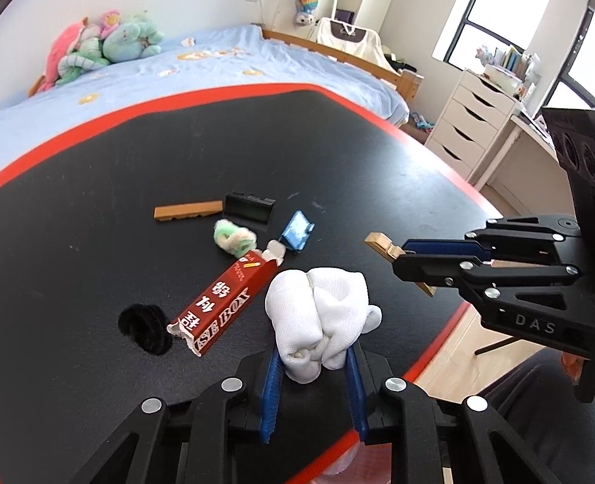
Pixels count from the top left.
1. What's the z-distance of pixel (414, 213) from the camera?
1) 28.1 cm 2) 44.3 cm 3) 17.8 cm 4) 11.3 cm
1
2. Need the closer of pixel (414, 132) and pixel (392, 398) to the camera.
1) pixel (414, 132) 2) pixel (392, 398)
2
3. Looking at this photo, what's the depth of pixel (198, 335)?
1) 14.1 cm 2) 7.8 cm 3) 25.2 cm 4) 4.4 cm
1
